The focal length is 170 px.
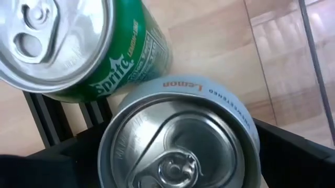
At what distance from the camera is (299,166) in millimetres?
66

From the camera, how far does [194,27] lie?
0.169 metres

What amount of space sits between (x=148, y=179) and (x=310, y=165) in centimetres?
6.2

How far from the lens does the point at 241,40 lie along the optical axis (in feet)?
0.539

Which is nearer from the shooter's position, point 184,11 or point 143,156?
point 143,156

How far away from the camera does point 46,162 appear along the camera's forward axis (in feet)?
0.158

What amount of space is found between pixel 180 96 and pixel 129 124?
0.085ft

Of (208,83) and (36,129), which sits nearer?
(208,83)

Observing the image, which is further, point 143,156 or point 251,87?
point 251,87

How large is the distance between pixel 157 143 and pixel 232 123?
0.032 m

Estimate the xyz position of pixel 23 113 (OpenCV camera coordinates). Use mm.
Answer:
(-167, 21, 192)

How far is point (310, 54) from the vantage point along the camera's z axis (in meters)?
0.157

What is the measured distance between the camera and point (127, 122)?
75mm

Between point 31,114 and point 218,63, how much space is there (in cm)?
21.2

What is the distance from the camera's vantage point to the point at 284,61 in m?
0.161

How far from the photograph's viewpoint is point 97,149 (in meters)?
0.075

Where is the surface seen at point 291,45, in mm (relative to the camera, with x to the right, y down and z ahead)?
(116, -48, 158)
